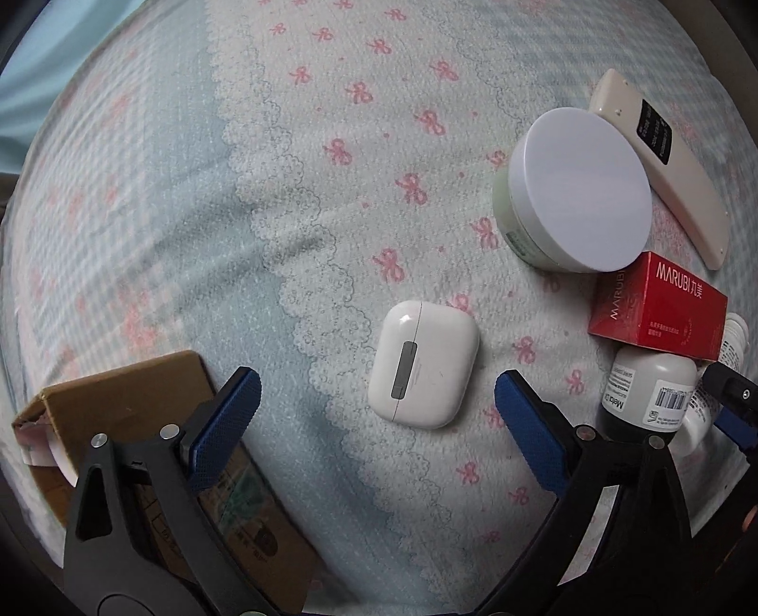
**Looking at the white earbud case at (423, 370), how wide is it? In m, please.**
0.045

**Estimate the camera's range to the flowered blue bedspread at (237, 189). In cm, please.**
14.3

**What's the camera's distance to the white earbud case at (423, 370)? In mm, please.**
128

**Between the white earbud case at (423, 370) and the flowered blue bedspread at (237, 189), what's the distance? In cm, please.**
13.8

